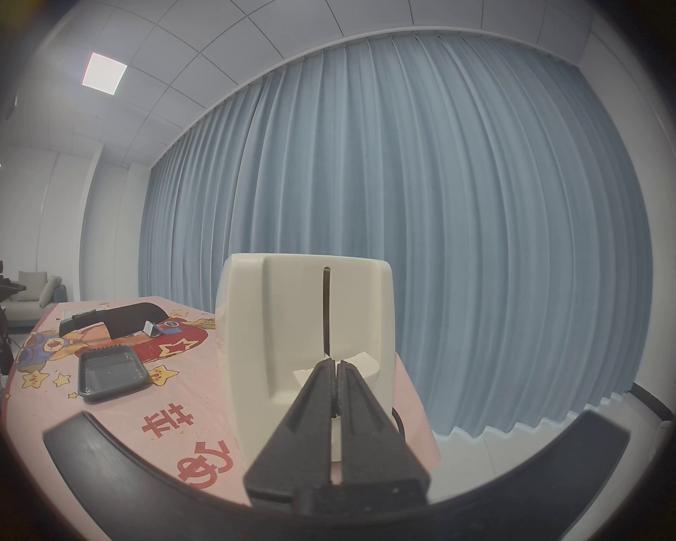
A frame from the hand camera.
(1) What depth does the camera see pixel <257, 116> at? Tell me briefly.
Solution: Somewhere near 1.117m.
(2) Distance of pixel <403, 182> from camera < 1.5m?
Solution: Yes
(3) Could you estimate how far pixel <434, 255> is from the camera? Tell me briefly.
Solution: 0.780m from the camera.
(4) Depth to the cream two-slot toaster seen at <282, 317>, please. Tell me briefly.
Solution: Maybe 0.094m.
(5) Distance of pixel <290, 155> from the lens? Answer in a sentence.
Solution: Its depth is about 1.008m.
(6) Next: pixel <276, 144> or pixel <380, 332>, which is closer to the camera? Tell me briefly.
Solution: Going with pixel <380, 332>.
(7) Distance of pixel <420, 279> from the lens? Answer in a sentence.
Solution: I'd estimate 0.804m.
